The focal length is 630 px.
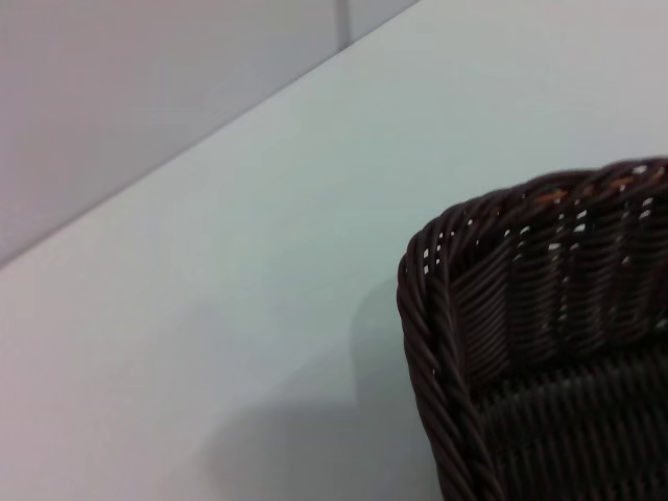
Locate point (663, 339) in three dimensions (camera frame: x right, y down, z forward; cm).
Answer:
(16.4, 4.2, 31.4)

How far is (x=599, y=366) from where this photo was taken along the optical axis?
1.024ft

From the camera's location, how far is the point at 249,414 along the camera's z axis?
12.37 inches

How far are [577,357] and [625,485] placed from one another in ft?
0.203

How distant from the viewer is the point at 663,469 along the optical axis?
283 mm

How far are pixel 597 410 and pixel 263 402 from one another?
159 millimetres

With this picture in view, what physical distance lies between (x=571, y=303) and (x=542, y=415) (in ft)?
0.183

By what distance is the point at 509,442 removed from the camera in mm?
298

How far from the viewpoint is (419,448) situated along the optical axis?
0.297 metres

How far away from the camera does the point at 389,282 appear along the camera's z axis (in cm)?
34.4

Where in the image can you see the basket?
[543, 271]

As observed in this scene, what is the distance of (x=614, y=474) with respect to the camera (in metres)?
0.284

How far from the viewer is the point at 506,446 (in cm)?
29.7

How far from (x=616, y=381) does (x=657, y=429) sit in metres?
0.027

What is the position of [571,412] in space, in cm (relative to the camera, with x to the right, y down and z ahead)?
(11.5, 7.5, 30.2)
